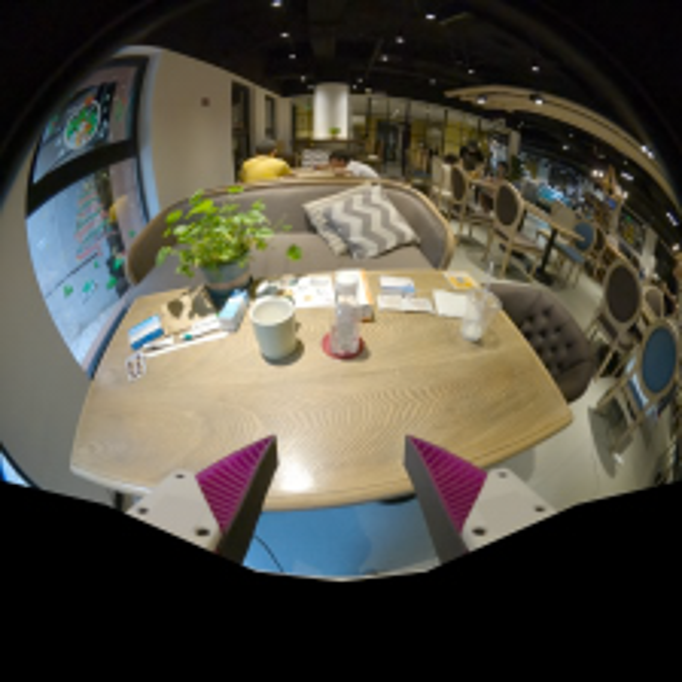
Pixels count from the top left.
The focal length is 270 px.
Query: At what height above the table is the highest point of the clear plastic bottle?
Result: 17 cm
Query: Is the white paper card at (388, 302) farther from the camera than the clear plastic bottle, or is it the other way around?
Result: the white paper card
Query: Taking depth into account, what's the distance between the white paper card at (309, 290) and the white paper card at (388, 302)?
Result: 22 cm
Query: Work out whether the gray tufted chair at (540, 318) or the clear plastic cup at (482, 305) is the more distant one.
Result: the gray tufted chair
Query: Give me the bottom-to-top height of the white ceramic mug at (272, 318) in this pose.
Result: 9 cm
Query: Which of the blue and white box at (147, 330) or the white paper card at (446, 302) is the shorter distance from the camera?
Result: the blue and white box
